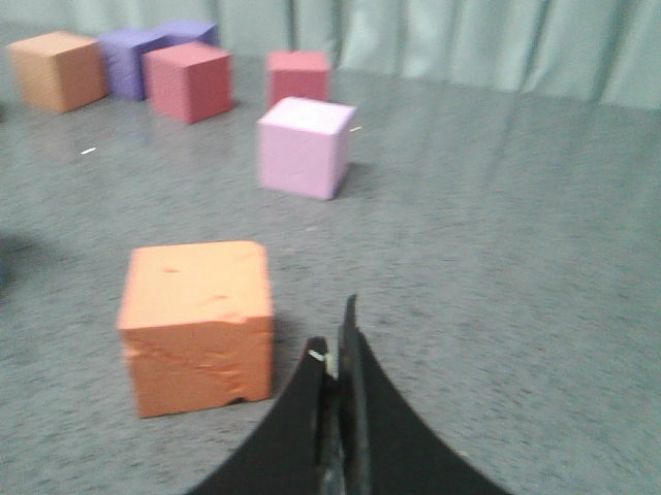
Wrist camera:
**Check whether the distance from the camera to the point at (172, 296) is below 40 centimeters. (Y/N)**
Y

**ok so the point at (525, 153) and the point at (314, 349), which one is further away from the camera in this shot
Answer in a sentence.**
Comparing how far the point at (525, 153) and the point at (314, 349) are from the camera, the farther is the point at (525, 153).

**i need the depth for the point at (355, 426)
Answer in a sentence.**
The estimated depth of the point at (355, 426) from the camera is 8 centimeters.

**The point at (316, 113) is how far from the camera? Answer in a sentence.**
The point at (316, 113) is at a depth of 42 centimeters.

